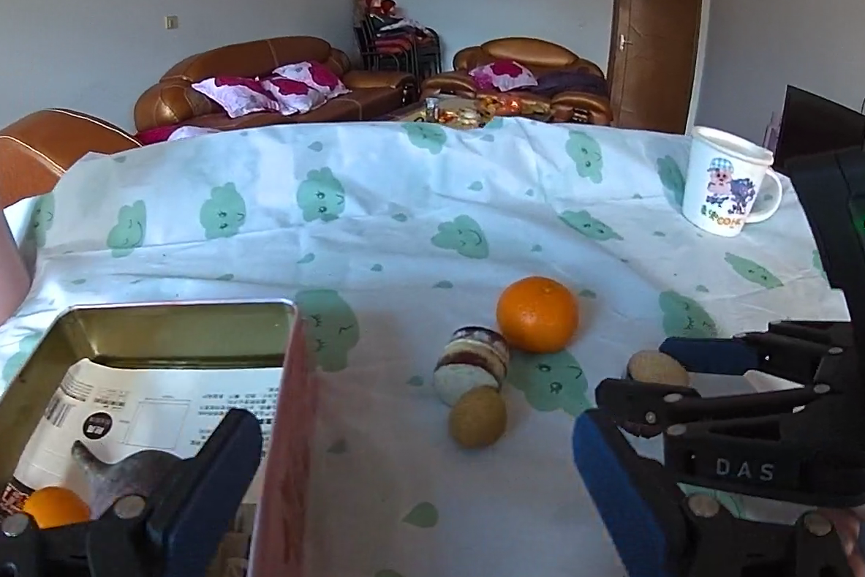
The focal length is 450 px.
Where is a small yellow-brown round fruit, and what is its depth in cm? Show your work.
Pixel: (479, 412)
Opposite edges: (449, 417), (507, 417)
Apparent span = 507 - 449 = 58 px
Actual span ≈ 2.5 cm
Distance from the camera = focal length · actual span / apparent span = 450 · 2.5 / 58 = 19.4 cm
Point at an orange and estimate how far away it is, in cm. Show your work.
Pixel: (536, 306)
Opposite edges: (496, 314), (578, 314)
Apparent span = 578 - 496 = 82 px
Actual span ≈ 4.6 cm
Distance from the camera = focal length · actual span / apparent span = 450 · 4.6 / 82 = 25.2 cm
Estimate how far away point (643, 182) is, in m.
0.45
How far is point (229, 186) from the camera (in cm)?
38.6
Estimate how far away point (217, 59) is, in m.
2.38
